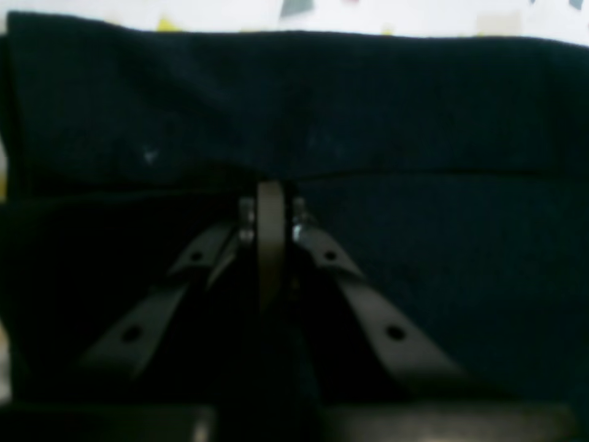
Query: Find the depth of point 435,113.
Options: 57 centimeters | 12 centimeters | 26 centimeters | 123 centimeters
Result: 12 centimeters
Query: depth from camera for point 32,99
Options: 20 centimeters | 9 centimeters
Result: 9 centimeters
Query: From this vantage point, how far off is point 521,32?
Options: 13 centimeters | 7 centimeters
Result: 13 centimeters
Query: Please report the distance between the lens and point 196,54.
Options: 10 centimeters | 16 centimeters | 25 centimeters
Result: 10 centimeters
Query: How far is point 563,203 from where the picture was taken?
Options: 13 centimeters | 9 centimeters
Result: 13 centimeters
